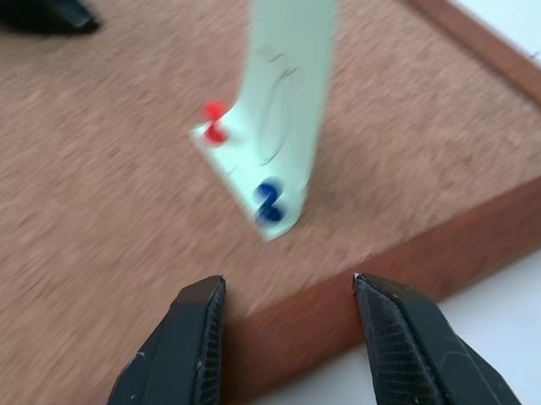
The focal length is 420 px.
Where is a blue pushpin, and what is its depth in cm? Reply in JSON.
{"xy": [269, 214], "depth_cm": 11.8}
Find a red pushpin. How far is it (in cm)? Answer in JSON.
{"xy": [213, 110], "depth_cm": 12.8}
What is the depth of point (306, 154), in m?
0.114
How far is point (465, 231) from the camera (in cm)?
11.9
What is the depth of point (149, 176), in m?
0.128
